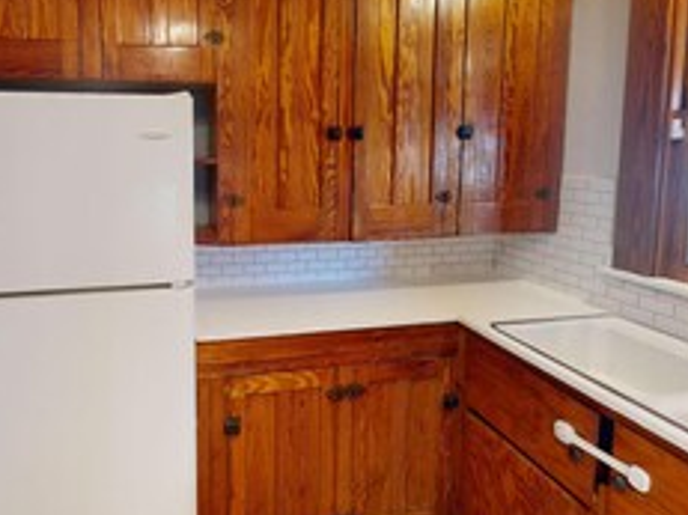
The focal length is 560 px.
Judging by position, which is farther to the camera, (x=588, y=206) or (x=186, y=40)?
(x=588, y=206)

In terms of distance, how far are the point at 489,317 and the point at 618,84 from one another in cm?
88

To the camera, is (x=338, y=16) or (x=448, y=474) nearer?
(x=338, y=16)

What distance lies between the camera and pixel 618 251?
2.12 metres

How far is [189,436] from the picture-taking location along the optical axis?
143 cm

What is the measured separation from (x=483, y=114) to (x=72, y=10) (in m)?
1.44

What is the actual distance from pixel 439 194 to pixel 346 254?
0.46 meters

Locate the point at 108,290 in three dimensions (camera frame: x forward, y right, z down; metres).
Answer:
(1.26, -0.58, 0.07)

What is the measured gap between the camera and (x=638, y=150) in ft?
6.49

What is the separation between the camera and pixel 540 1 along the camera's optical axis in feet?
6.86

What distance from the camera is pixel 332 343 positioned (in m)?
1.84

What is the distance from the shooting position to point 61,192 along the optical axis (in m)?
1.16

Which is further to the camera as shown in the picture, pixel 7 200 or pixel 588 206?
pixel 588 206

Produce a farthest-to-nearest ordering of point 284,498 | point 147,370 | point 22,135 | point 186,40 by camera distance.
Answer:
point 284,498 > point 186,40 > point 147,370 > point 22,135

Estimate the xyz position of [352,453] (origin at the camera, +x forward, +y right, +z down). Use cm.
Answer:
(197, -3, 61)

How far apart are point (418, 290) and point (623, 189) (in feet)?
2.53

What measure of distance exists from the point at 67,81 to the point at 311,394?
1257mm

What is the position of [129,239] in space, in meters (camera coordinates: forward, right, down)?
(1.26, -0.53, -0.05)

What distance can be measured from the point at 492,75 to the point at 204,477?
165 cm

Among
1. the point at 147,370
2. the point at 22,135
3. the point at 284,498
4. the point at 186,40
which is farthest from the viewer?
the point at 284,498

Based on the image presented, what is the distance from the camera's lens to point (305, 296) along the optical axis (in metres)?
2.18

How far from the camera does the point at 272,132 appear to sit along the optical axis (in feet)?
5.82

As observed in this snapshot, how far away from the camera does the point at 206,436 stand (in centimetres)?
173
